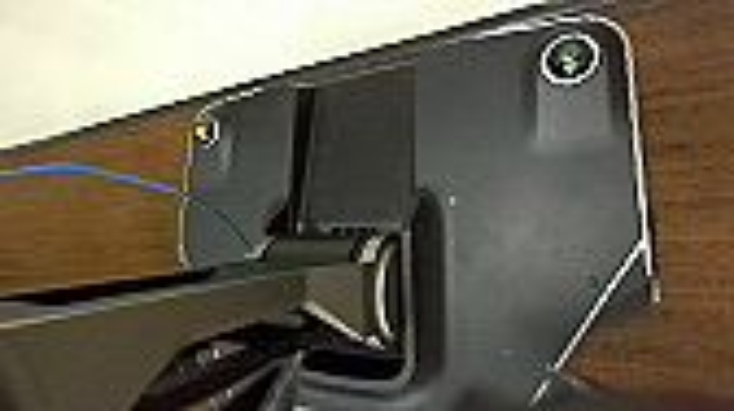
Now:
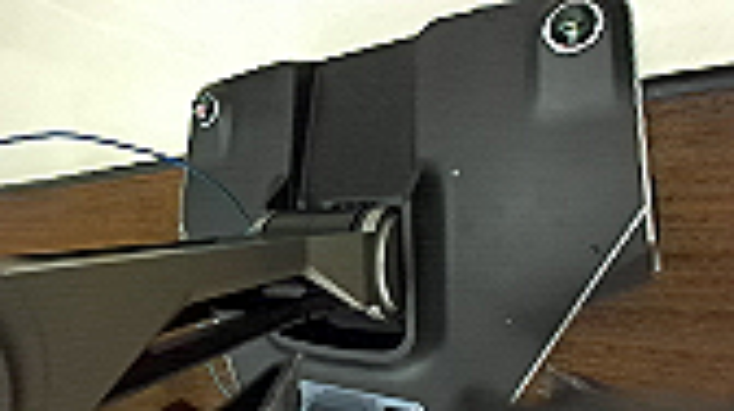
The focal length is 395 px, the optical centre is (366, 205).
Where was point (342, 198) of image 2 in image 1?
[342, 223]
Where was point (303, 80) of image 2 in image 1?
[303, 105]
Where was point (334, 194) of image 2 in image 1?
[334, 217]
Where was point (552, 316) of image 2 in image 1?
[552, 348]
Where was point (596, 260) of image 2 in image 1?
[596, 290]
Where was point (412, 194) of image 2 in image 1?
[412, 221]
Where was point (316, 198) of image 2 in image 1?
[316, 221]
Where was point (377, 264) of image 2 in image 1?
[377, 295]
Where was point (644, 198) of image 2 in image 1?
[642, 231]
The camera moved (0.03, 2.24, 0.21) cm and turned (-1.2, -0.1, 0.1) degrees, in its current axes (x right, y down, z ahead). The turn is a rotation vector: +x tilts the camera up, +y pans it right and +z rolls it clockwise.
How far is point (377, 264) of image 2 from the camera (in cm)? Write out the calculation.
Same point in image 1: (377, 295)
Lens distortion: small
Corrected for the turn = (377, 295) rotated by (1.2, 0.1, -0.1) degrees = (378, 286)
Parallax in y = 286 - 264 = 22 px
Pixels from centre = 286 - 205 = 81 px
Depth = (focal length × move down - pixels from centre × move ahead) / parallax = (395 × 2.24 - 81 × 0.21) / 22 = (884.8 - 17.01) / 22 = 867.79 / 22 = 39.4 cm
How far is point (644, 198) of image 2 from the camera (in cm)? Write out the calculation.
Same point in image 1: (642, 231)
Lens distortion: small
Corrected for the turn = (642, 231) rotated by (1.2, 0.1, -0.1) degrees = (643, 222)
Parallax in y = 222 - 198 = 24 px
Pixels from centre = 222 - 205 = 17 px
Depth = (focal length × move down - pixels from centre × move ahead) / parallax = (395 × 2.24 - 17 × 0.21) / 24 = (884.8 - 3.57) / 24 = 881.23 / 24 = 36.7 cm
